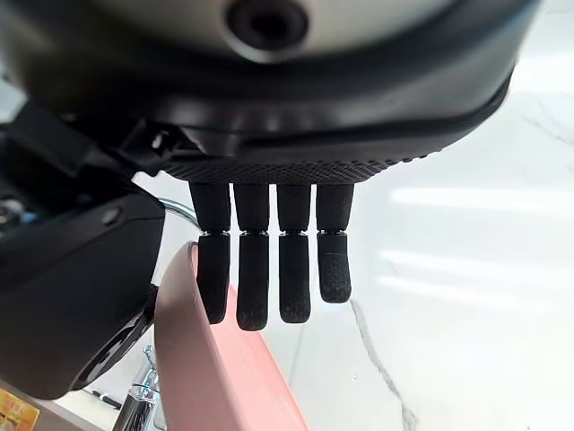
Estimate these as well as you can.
**Question:** Between the surface at <201, 157> and the surface at <239, 311>, what's the distance? No need to be exact. Spell it out.
**Answer:** Three inches

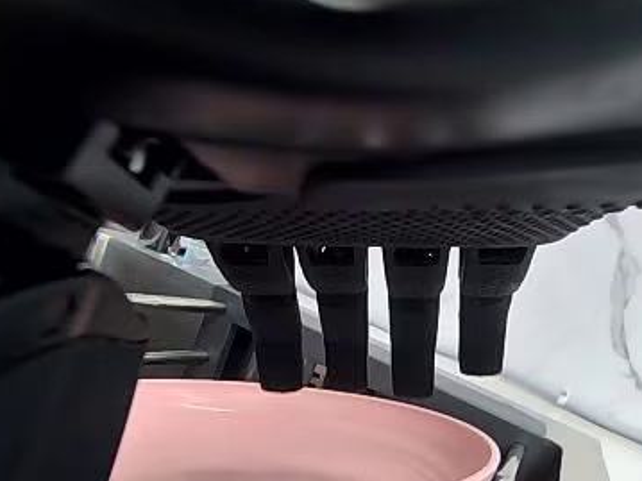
**Question:** Between the surface at <381, 158> and the surface at <626, 294>, what's the distance? No need to be exact. Spell it out.
**Answer:** Fifteen inches

